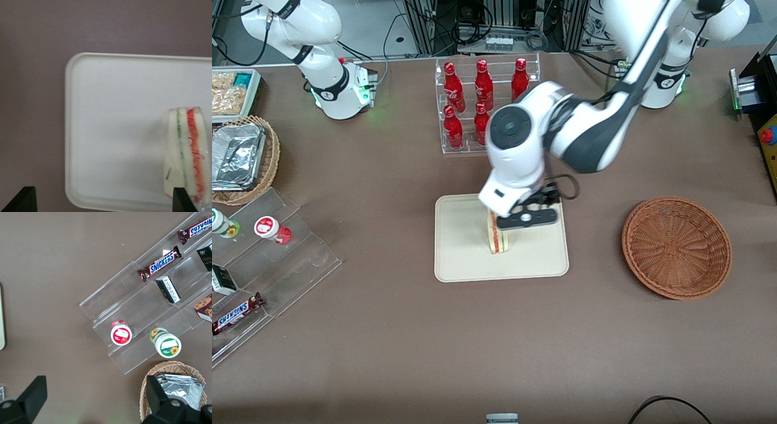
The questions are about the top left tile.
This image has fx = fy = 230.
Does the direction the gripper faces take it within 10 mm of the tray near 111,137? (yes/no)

No

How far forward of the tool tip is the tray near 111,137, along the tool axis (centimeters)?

That'd be 22.6 cm.

